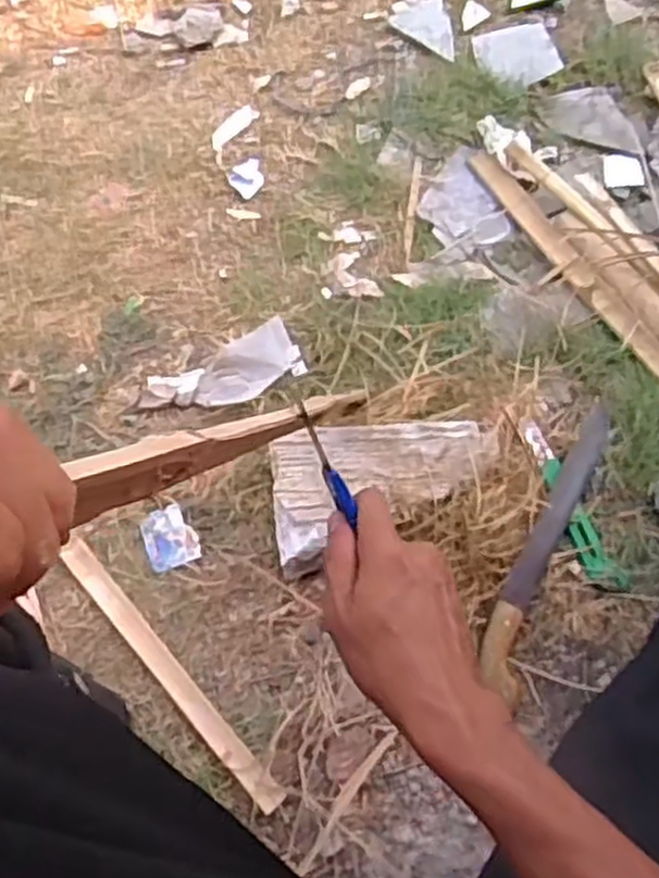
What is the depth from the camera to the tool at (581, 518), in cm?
83.9
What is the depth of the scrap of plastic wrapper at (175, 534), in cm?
83.0
